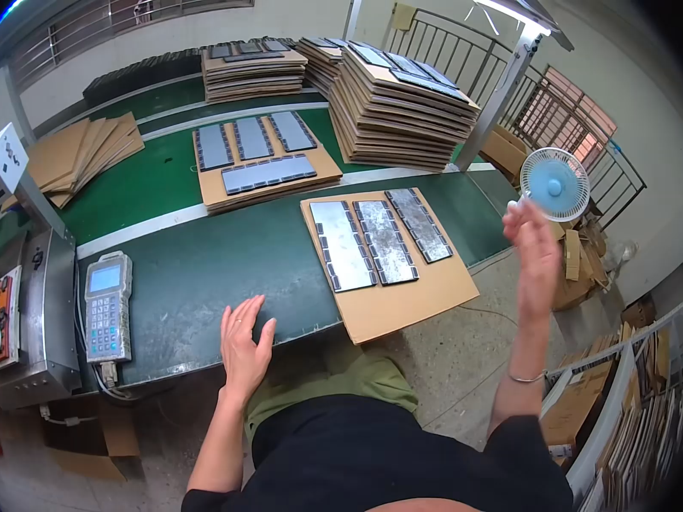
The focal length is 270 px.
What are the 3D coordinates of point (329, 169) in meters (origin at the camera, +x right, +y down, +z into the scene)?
(-0.026, -0.195, 0.578)

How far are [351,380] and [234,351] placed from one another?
269 millimetres

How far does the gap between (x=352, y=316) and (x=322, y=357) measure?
0.19 m

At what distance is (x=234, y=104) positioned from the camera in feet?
2.42

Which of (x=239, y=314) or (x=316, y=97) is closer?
(x=239, y=314)

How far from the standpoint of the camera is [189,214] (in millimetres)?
470

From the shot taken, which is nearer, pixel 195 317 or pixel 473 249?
pixel 195 317

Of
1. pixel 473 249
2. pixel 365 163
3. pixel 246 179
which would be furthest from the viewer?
pixel 365 163

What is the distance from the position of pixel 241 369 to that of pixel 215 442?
0.13 metres

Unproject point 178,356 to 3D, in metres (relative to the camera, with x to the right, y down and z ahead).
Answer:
(-0.257, 0.160, 0.340)

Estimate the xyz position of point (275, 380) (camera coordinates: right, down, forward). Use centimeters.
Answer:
(-13.5, 25.8, 49.4)

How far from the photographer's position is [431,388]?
110.1 cm

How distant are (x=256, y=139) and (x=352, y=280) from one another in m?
0.42

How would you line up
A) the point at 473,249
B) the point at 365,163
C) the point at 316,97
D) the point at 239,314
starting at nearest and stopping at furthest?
the point at 239,314 < the point at 473,249 < the point at 365,163 < the point at 316,97

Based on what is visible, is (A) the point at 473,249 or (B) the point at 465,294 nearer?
(B) the point at 465,294

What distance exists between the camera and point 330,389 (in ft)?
1.60

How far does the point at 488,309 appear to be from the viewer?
141.6 centimetres

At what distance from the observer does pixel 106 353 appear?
277mm

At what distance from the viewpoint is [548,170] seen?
0.52 metres

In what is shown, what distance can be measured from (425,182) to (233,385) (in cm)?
65.5

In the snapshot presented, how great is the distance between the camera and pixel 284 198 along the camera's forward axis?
536 mm

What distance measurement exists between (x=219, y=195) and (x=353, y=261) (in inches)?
11.59

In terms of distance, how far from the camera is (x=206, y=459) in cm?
26.6
